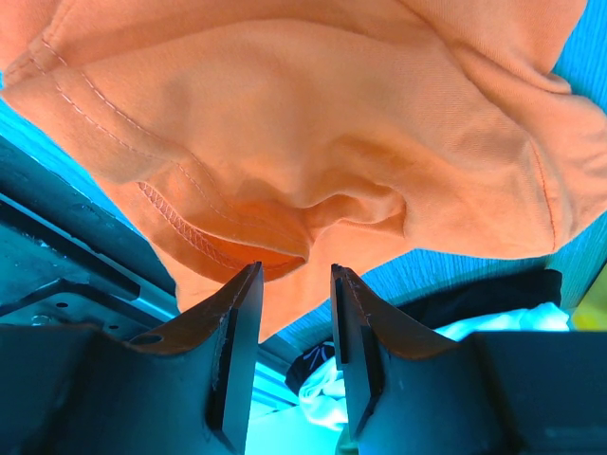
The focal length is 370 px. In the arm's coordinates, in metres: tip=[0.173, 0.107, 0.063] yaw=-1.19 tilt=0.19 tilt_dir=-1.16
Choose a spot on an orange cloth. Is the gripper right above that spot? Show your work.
Orange cloth: pixel (300, 136)
Going straight down, the gripper lands at: (286, 217)
Error right in the image ≈ 0.006 m
Error up in the image ≈ 0.043 m
Image right, in the arm's axes = (cos(yaw), sin(yaw)) = (cos(-1.19), sin(-1.19)) = (0.372, -0.928)
Image up, in the arm's axes = (-sin(yaw), cos(yaw)) = (0.928, 0.372)
Move = error right · image right + error up · image up = 0.006 · (0.372, -0.928) + 0.043 · (0.928, 0.372) = (0.042, 0.010) m
Target = tip + move = (0.173, 0.107) + (0.042, 0.010) = (0.215, 0.117) m
Distance to move = √(0.042² + 0.010²) = 0.043 m
Lined up (within 0.02 m)? 0.043 ≥ 0.02, so no
